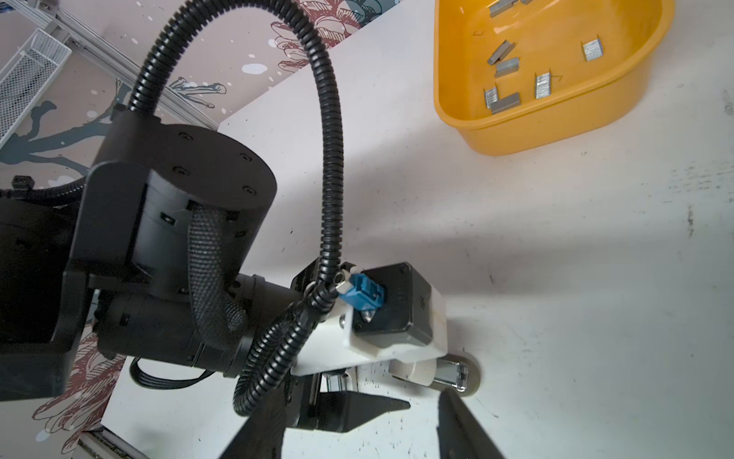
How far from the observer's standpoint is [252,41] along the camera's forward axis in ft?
2.190

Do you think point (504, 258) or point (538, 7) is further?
point (538, 7)

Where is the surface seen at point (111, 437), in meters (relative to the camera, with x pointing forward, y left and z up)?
(0.536, 0.453, -0.345)

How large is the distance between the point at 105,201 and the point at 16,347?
0.222 ft

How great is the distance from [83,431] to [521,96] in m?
0.930

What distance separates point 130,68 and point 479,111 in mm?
855

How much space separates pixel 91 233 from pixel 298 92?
57.5cm

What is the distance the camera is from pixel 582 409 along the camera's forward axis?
0.198m

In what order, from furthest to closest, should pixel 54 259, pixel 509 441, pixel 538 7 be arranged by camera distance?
1. pixel 538 7
2. pixel 509 441
3. pixel 54 259

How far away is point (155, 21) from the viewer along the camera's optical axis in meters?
0.653

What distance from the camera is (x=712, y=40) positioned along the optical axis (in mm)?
233

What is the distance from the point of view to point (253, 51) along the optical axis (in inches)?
27.05

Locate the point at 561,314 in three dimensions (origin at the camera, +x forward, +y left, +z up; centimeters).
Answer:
(22.4, -13.9, -5.7)

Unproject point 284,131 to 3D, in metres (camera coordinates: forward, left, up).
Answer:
(0.600, 0.162, 0.180)

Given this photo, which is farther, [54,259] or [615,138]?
[615,138]

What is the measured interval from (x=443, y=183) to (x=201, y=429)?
16.71 inches

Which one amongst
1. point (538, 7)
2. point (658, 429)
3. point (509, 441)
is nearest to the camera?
point (658, 429)

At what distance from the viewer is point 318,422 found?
18.9 centimetres

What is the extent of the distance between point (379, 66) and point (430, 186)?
257mm

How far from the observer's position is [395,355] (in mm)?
156

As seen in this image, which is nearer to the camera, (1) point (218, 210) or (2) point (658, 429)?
(1) point (218, 210)

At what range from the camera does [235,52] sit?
2.284 feet

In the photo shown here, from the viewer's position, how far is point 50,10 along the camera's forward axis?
2.071ft
